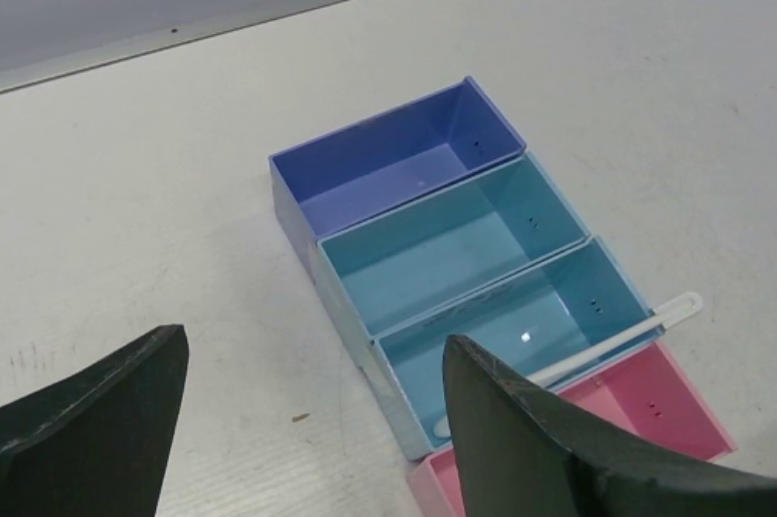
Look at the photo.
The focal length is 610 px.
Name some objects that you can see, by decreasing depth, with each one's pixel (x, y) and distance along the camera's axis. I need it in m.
dark blue plastic bin: [328, 184], 0.480 m
light blue plastic bin: [387, 271], 0.458 m
light blue plastic bin: [557, 308], 0.452 m
white plastic stick: [686, 305], 0.364 m

